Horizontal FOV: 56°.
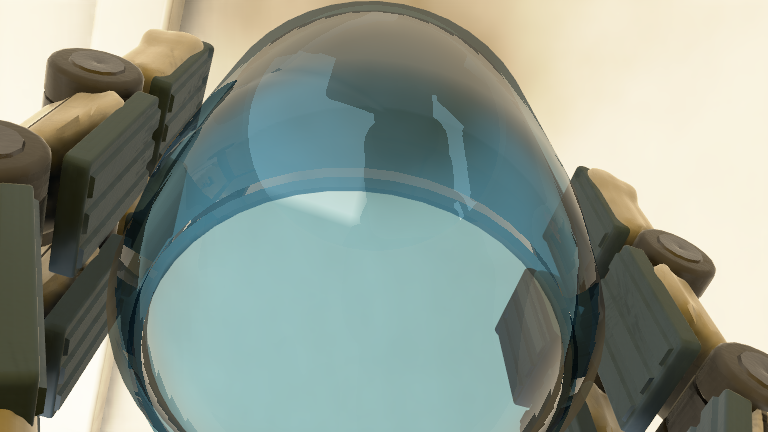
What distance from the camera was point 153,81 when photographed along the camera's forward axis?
122 millimetres

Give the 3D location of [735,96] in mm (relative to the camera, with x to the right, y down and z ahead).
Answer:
(106, -36, 216)

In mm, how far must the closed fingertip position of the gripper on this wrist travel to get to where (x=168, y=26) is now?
92

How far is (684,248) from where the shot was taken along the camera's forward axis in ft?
0.429

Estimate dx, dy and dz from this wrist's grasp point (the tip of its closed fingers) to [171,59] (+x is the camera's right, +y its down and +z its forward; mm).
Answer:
(-35, -32, -19)

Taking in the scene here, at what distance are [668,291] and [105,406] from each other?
235 mm

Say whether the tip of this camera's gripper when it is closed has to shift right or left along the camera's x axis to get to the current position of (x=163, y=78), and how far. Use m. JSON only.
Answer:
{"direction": "left", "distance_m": 0.034}

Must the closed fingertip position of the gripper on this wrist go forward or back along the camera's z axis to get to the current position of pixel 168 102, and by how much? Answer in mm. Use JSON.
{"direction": "back", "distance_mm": 25}

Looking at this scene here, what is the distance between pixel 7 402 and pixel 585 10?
7.31 inches

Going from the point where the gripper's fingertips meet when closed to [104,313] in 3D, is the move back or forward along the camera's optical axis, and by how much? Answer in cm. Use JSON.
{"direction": "back", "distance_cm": 2.6}

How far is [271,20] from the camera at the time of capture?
208 mm

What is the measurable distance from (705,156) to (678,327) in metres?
0.137

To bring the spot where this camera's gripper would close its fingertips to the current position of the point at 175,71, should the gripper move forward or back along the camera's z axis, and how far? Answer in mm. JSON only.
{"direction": "back", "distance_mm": 21}

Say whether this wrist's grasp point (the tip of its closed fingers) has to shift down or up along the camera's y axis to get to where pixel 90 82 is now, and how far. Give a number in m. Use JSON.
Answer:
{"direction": "up", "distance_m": 0.024}

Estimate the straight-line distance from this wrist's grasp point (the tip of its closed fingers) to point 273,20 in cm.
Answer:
9.0

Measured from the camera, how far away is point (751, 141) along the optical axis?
0.731 ft

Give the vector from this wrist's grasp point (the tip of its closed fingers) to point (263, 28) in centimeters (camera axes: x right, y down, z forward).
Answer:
(-3.2, -5.8, 6.1)

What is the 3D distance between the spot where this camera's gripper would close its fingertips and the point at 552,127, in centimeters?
9.7

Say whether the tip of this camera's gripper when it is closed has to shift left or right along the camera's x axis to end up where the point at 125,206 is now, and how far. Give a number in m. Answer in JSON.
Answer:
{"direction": "left", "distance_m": 0.037}

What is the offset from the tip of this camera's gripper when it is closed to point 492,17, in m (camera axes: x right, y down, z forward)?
(0.035, -0.061, 0.058)
